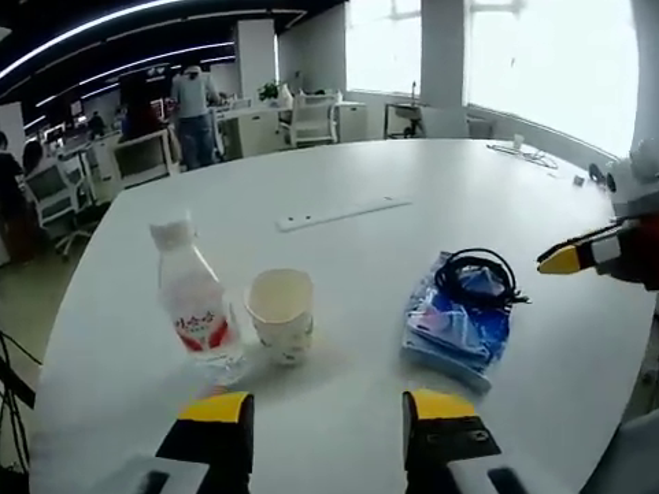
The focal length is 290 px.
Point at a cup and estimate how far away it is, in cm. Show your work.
Pixel: (280, 297)
Opposite edges: (279, 270), (279, 364)
Span in the image = 364 - 270 = 94 px
Actual span ≈ 9.4 cm
Distance = focal length · actual span / span in the image = 290 · 9.4 / 94 = 29.0 cm
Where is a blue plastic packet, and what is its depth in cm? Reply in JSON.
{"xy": [450, 338], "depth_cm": 26.2}
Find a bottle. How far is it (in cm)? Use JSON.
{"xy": [197, 305], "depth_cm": 19.7}
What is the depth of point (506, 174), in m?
0.851
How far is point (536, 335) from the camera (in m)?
0.289
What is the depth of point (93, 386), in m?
0.234
